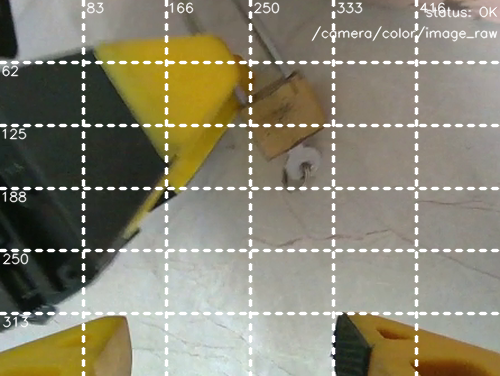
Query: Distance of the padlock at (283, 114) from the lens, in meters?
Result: 0.186 m
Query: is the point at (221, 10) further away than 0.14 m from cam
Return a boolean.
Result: true
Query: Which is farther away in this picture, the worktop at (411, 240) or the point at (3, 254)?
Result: the worktop at (411, 240)
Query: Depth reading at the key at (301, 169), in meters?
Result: 0.198 m
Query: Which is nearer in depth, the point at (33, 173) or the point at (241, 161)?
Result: the point at (33, 173)
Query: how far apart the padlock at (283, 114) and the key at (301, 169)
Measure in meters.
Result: 0.027 m
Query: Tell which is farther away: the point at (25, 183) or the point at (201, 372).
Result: the point at (201, 372)
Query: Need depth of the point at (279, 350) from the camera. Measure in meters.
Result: 0.210 m
